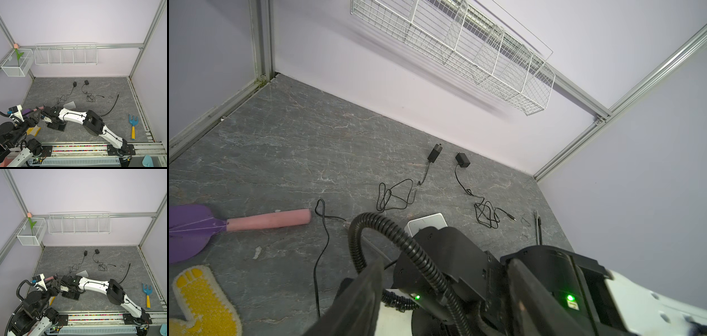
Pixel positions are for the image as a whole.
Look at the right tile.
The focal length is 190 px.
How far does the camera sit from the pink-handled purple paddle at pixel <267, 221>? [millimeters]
around 301 mm
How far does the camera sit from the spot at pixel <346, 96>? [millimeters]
around 637 mm
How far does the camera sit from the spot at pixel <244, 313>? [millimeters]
around 249 mm
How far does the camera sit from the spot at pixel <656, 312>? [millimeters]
around 146 mm
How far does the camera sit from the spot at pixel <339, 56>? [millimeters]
around 565 mm
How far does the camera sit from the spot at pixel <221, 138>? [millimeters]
around 367 mm
